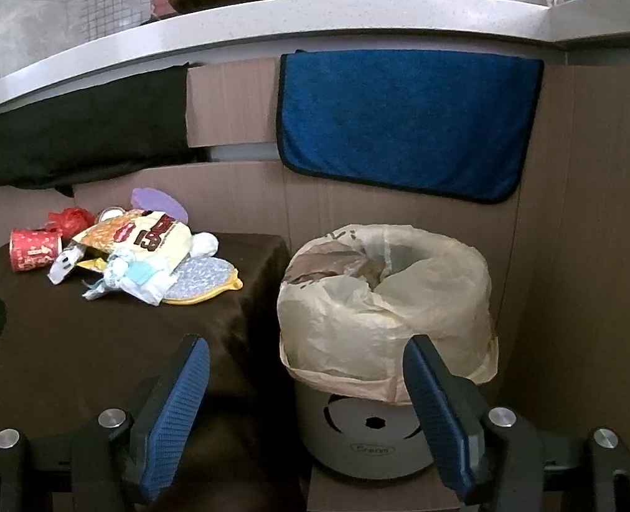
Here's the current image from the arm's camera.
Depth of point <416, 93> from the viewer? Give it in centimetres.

47.7 centimetres.

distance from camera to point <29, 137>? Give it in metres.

0.570 metres.

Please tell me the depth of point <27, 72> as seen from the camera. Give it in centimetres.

51.3 centimetres.

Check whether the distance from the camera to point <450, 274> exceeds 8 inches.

Yes.

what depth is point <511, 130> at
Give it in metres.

0.474 metres.

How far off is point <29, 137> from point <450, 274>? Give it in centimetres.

76.2 centimetres.

